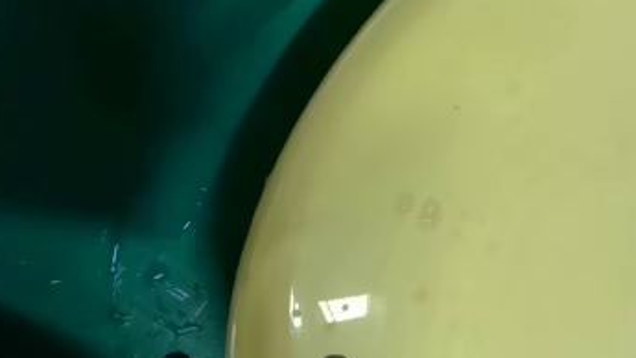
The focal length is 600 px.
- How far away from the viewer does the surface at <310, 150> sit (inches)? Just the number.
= 4.5
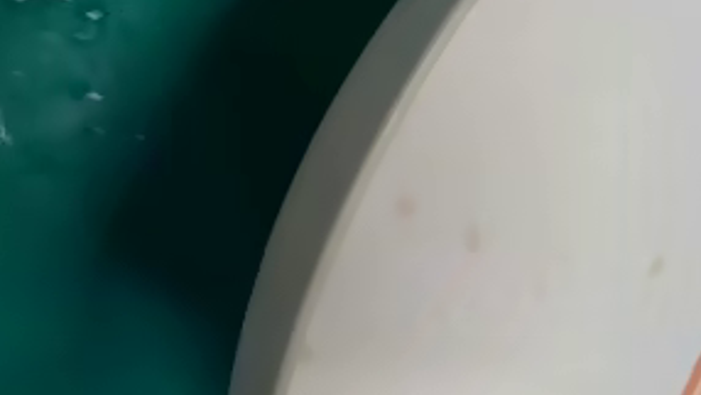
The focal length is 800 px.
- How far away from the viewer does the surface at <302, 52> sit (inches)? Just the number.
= 5.9
